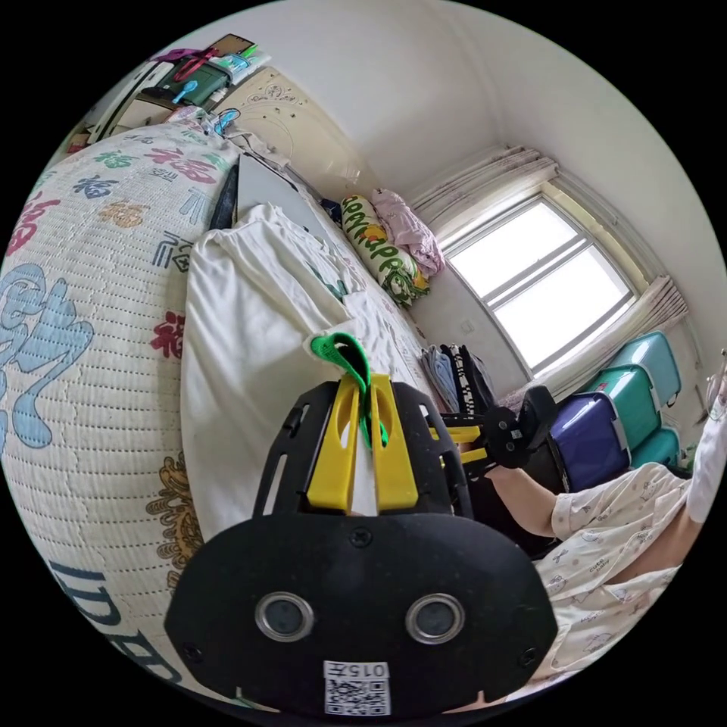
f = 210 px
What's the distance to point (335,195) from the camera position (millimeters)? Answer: The camera is 2054 millimeters from point (335,195).
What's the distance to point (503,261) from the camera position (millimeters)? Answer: The camera is 2053 millimeters from point (503,261).
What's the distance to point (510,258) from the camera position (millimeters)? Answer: The camera is 2007 millimeters from point (510,258).
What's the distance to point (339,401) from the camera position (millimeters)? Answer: The camera is 100 millimeters from point (339,401).
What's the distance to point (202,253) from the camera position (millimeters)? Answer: The camera is 226 millimeters from point (202,253).
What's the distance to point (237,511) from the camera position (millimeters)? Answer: The camera is 131 millimeters from point (237,511).
